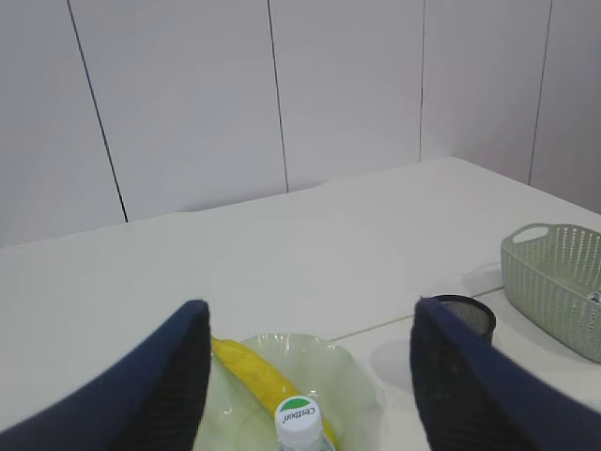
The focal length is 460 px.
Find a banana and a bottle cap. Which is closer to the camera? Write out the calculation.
Banana: pixel (258, 371), depth ≈ 54.0 cm
Bottle cap: pixel (298, 417), depth ≈ 31.8 cm
Comparison: 31.8 < 54.0
Closer: bottle cap
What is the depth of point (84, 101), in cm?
95.5
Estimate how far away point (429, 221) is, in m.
0.955
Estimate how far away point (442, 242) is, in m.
0.872
